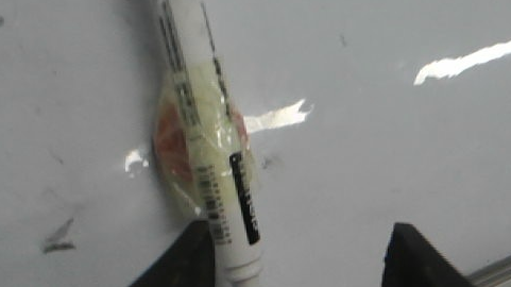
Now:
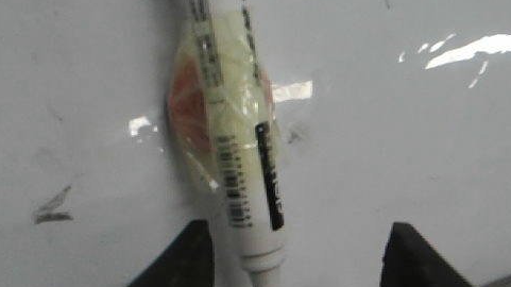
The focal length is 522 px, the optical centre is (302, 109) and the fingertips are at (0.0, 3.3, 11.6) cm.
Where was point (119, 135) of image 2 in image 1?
[113, 172]
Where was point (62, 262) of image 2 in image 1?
[68, 285]
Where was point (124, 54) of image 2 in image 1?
[114, 102]
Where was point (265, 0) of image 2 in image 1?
[234, 47]
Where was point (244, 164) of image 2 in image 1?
[221, 189]
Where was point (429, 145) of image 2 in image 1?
[393, 159]
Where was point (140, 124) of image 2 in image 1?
[131, 161]
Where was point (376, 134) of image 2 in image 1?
[343, 154]
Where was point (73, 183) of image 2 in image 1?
[75, 216]
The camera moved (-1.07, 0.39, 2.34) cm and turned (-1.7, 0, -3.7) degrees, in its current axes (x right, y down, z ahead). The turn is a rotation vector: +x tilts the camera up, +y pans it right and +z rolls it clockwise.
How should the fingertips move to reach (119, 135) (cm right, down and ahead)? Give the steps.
Match in image 1: (113, 172)
Lens distortion: small
Corrected for the turn = (113, 172) rotated by (1.7, 0, 3.7) degrees = (110, 144)
Disparity in x = 110 - 119 = -9 px, too small to triangulate
Depth ≈ 14.5 cm
Right of the camera = (x - centre x) * depth / focal length = (119 - 302) * 14.5 / 522 = -5.1 cm
Down from the camera = (y - centre y) * depth / focal length = (135 - 109) * 14.5 / 522 = 0.7 cm
From the fingertips = (right, down, depth) - fingertips = (-5.1, 0.7, 14.5) - (0.0, 3.3, 11.6) = (-5.1, -2.6, 2.9) cm
Is that point where the fingertips would close? no
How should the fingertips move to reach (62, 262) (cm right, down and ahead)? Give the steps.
Match in image 1: (68, 285)
Lens distortion: small
Corrected for the turn = (68, 285) rotated by (1.7, 0, 3.7) degrees = (60, 253)
Disparity in y = 253 - 262 = -9 px, too small to triangulate
Depth ≈ 14.0 cm
Right of the camera = (x - centre x) * depth / focal length = (62 - 302) * 14.0 / 522 = -6.4 cm
Down from the camera = (y - centre y) * depth / focal length = (262 - 109) * 14.0 / 522 = 4.1 cm
From the fingertips = (right, down, depth) - fingertips = (-6.4, 4.1, 14.0) - (0.0, 3.3, 11.6) = (-6.4, 0.8, 2.4) cm
Is that point where the fingertips would close? no
